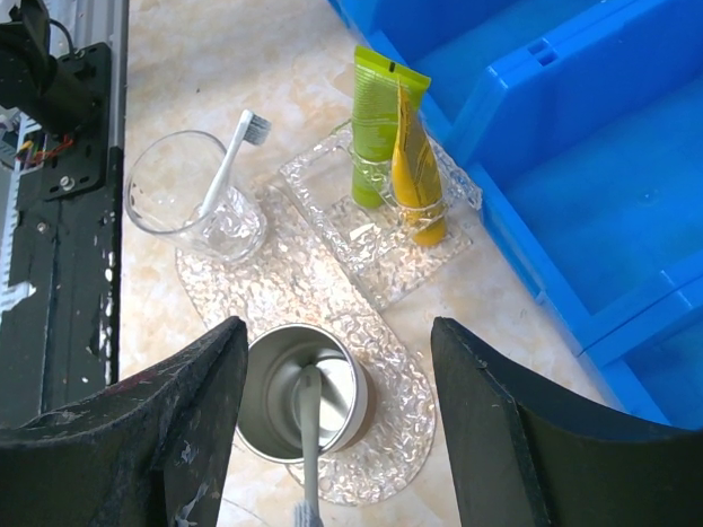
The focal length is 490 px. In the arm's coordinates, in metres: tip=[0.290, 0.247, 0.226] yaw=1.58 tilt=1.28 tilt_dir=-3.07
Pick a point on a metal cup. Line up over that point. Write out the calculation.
Metal cup: pixel (296, 345)
Where the gripper would land: (412, 405)
Error right in the picture ≈ -0.065 m
Error up in the picture ≈ 0.031 m
Picture right, in the arm's axes = (cos(yaw), sin(yaw)) = (cos(1.58), sin(1.58)) = (-0.009, 1.000)
Picture up, in the arm's axes = (-sin(yaw), cos(yaw)) = (-1.000, -0.009)
Move = error right × picture right + error up × picture up = -0.065 × (-0.009, 1.000) + 0.031 × (-1.000, -0.009) = (-0.030, -0.065) m
Target = tip + move = (0.290, 0.247) + (-0.030, -0.065) = (0.260, 0.182) m
Length of the move = √((-0.030)² + (-0.065)²) = 0.072 m
Lined up already (within 0.02 m)? 0.072 ≥ 0.02, so no
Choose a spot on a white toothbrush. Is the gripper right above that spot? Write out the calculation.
White toothbrush: pixel (253, 129)
Where the gripper would land: (412, 405)
Error right in the picture ≈ -0.065 m
Error up in the picture ≈ 0.131 m
Picture right, in the arm's axes = (cos(yaw), sin(yaw)) = (cos(1.58), sin(1.58)) = (-0.009, 1.000)
Picture up, in the arm's axes = (-sin(yaw), cos(yaw)) = (-1.000, -0.009)
Move = error right × picture right + error up × picture up = -0.065 × (-0.009, 1.000) + 0.131 × (-1.000, -0.009) = (-0.130, -0.066) m
Target = tip + move = (0.290, 0.247) + (-0.130, -0.066) = (0.160, 0.181) m
Length of the move = √((-0.130)² + (-0.066)²) = 0.146 m
Lined up (within 0.02 m)? 0.146 ≥ 0.02, so no
